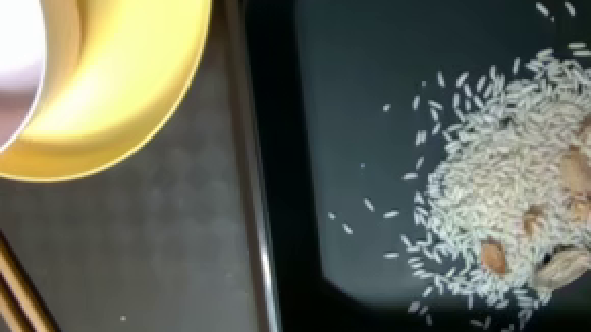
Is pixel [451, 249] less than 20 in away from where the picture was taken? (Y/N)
Y
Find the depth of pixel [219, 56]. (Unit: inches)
Around 11.6 in.
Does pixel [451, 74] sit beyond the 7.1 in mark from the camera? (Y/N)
Y
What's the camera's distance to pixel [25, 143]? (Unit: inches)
Looks like 12.9 in.
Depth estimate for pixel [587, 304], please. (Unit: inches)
11.4 in from the camera.
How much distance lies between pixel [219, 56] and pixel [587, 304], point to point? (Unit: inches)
7.6 in or so.
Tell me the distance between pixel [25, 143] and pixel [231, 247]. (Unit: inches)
Just about 4.5 in.
